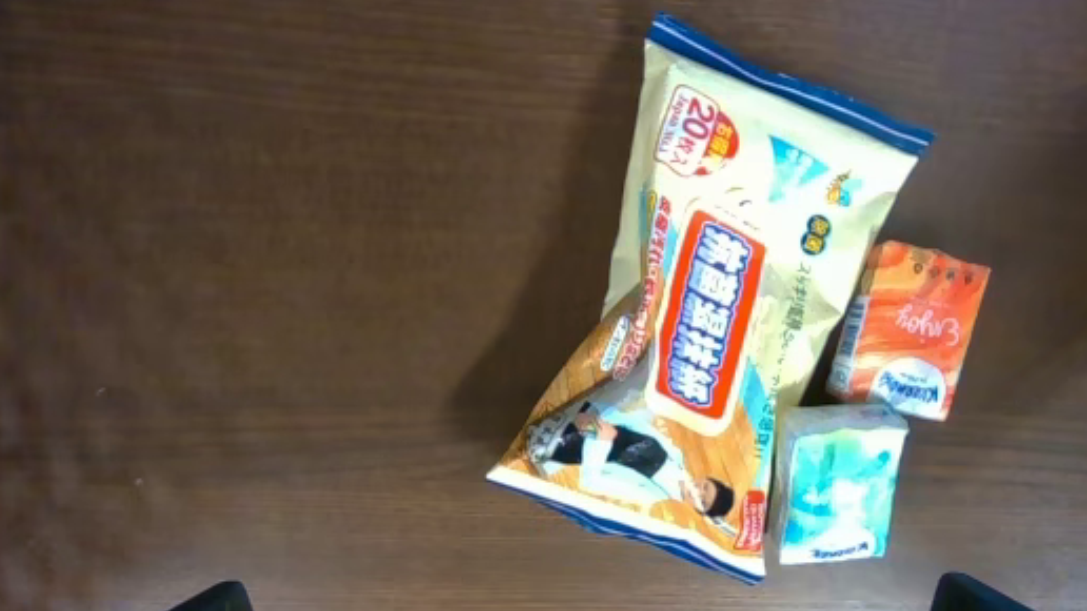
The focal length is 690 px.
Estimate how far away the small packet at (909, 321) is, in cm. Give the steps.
Real size ~ 7.3 cm
Edges: (886, 401), (931, 250)
Size in pixels = sqrt((931 - 886)**2 + (401 - 250)**2) = 158 px
Distance = focal length * real size / size in pixels = 690 * 7.3 / 158 = 31.9 cm
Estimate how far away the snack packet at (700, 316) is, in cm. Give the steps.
Real size ~ 21.7 cm
Edges: (617, 534), (792, 78)
Size in pixels = sqrt((792 - 617)**2 + (534 - 78)**2) = 488 px
Distance = focal length * real size / size in pixels = 690 * 21.7 / 488 = 30.7 cm
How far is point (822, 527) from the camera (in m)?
0.31
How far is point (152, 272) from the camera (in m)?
0.31
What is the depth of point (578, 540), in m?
0.34
